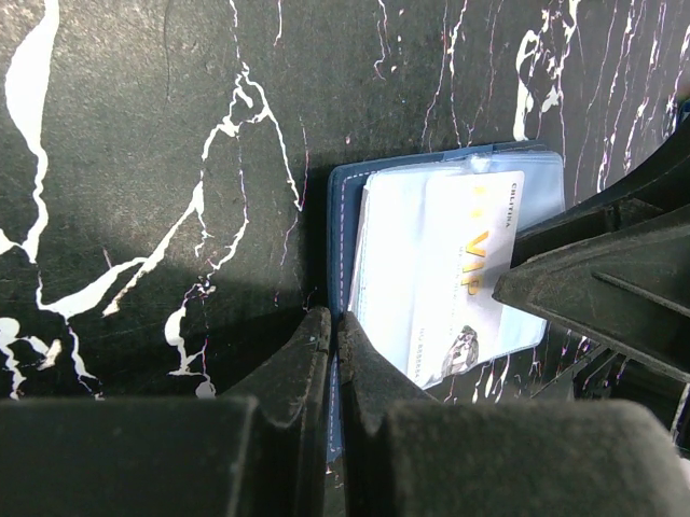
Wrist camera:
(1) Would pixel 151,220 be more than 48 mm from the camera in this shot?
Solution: yes
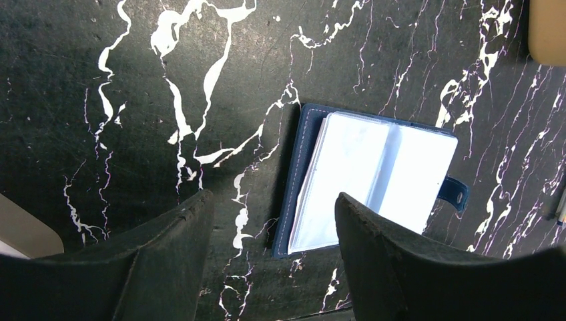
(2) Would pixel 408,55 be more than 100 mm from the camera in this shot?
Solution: yes
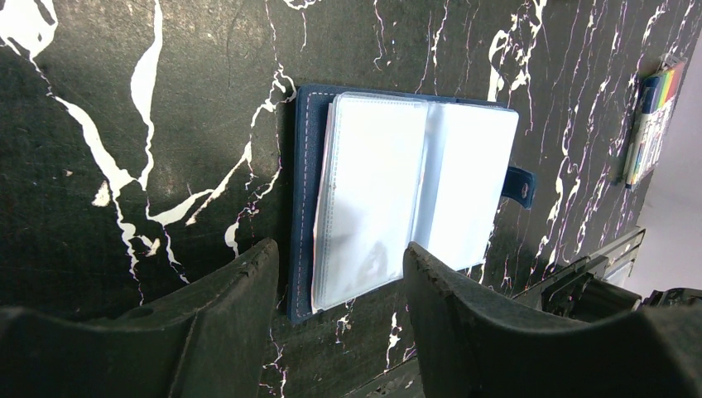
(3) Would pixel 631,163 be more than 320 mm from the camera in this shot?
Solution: yes
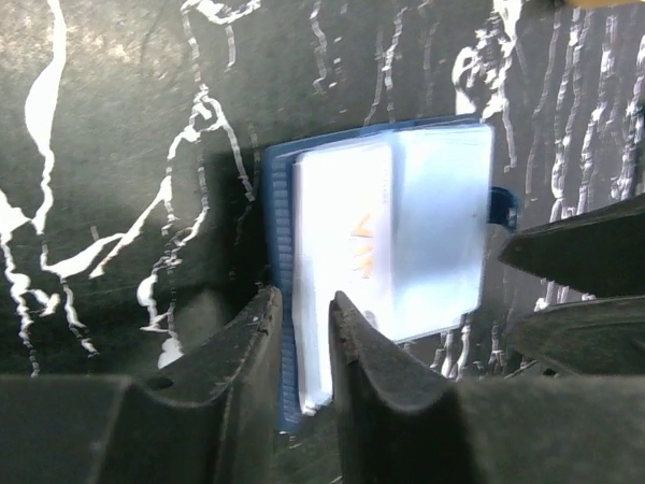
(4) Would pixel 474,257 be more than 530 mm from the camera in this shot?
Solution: no
